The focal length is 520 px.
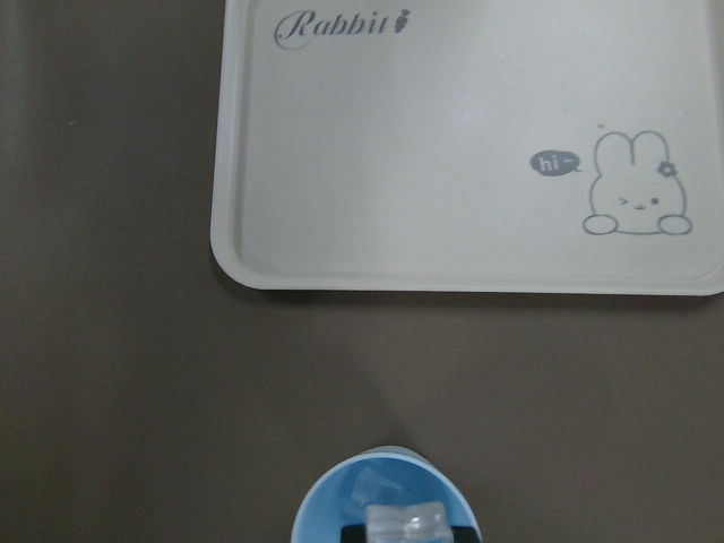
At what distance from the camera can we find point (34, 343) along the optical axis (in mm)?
320

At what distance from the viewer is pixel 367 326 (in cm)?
30.4

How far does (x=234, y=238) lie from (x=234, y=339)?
0.061 metres

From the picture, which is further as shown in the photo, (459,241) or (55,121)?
(55,121)

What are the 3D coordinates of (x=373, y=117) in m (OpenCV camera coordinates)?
(0.007, -0.095, 0.325)

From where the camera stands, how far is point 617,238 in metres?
0.300

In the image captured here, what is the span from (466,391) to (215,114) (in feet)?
0.755

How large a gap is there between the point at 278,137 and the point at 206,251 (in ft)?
0.276

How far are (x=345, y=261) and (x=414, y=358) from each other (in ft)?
0.227

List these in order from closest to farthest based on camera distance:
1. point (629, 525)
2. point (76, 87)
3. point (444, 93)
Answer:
point (629, 525)
point (444, 93)
point (76, 87)

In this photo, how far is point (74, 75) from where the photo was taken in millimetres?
348

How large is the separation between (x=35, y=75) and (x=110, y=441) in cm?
24.7

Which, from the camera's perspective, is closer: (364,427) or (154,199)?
(364,427)

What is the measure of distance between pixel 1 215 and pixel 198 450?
0.199 meters

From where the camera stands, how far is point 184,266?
1.049 ft

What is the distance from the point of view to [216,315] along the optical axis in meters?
0.313

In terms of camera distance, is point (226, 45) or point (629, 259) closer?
point (629, 259)

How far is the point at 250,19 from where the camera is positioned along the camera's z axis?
342 mm

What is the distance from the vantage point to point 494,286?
0.965 feet

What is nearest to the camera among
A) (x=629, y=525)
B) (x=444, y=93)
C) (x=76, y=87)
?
(x=629, y=525)

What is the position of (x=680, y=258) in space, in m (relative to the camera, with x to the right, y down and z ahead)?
(0.179, -0.006, 0.295)

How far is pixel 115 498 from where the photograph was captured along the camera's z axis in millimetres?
300

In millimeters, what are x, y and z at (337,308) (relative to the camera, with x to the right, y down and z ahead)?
(-15, 23, 307)
